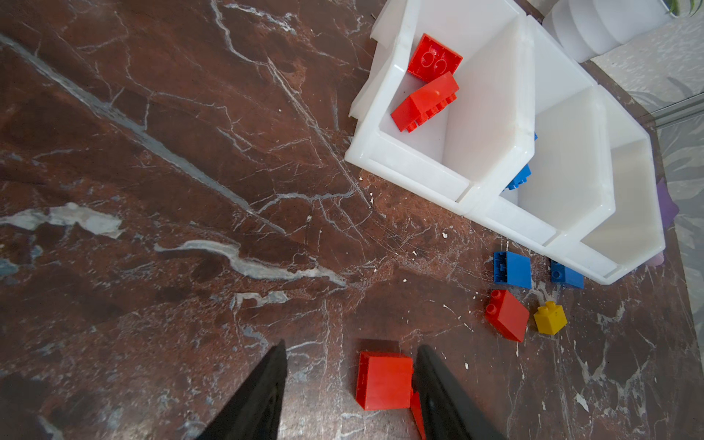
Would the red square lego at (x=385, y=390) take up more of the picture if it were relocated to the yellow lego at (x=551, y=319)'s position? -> no
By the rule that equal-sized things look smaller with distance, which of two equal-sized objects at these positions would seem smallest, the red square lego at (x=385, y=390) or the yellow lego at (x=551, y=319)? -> the yellow lego
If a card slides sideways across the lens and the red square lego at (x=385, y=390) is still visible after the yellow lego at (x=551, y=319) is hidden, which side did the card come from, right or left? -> right
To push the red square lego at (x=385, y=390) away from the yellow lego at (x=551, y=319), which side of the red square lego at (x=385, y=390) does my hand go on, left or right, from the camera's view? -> right
